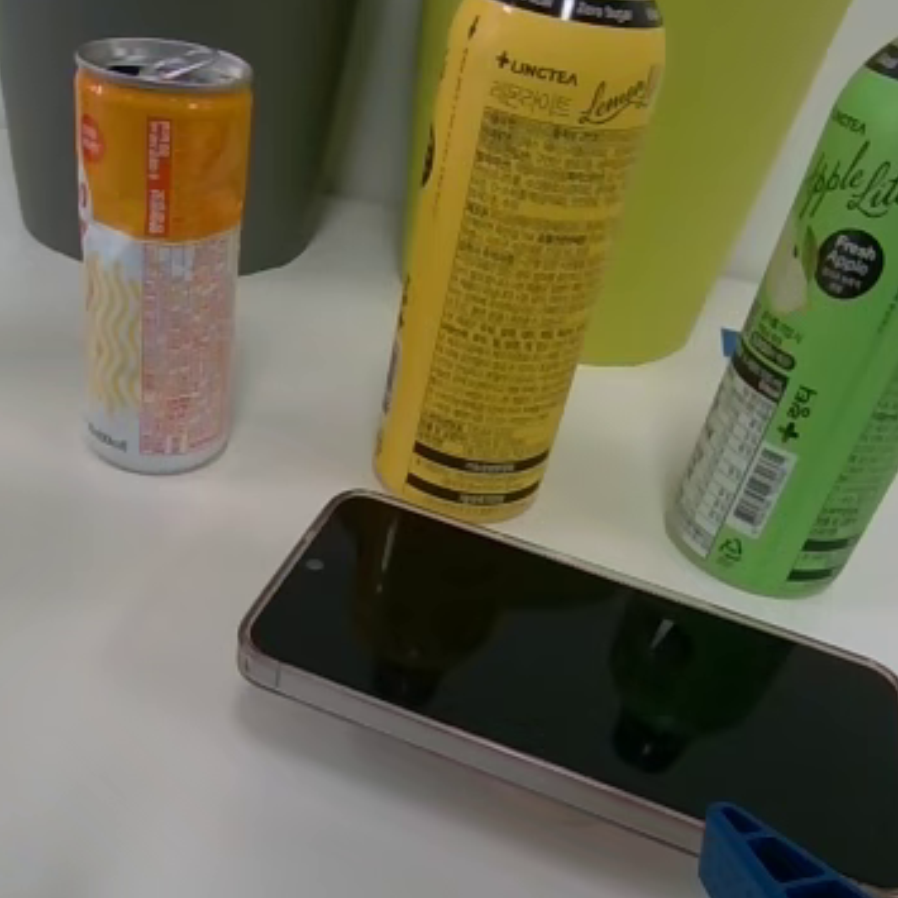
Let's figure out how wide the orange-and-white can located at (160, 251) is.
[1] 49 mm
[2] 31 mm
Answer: 1
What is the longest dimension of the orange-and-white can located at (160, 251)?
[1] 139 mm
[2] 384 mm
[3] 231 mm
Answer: 1
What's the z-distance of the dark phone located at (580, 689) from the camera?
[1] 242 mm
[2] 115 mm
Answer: 1
